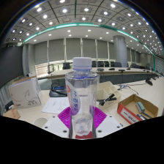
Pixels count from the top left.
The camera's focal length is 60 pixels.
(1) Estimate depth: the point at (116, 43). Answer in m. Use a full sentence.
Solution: In camera coordinates, the point at (116, 43) has a depth of 3.45 m.
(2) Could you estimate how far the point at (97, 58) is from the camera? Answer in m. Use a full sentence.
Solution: The picture puts the point at (97, 58) at a depth of 5.48 m.
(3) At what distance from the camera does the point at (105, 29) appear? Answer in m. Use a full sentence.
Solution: Along the camera's viewing axis, the point at (105, 29) is 2.61 m out.
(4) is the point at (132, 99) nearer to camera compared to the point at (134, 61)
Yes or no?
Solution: yes
